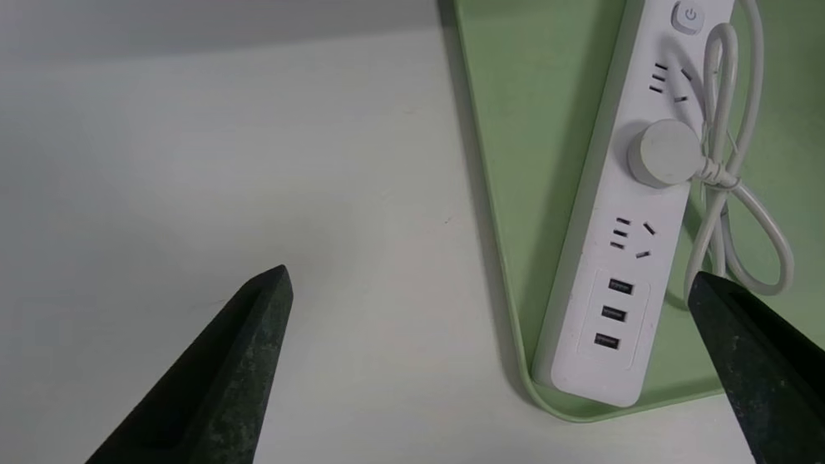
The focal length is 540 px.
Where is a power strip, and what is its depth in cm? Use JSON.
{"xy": [616, 259], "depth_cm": 26.6}
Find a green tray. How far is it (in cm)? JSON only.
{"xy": [823, 175], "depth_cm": 32.1}
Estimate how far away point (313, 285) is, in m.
0.28
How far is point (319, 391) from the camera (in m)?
0.27
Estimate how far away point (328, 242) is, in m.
0.28
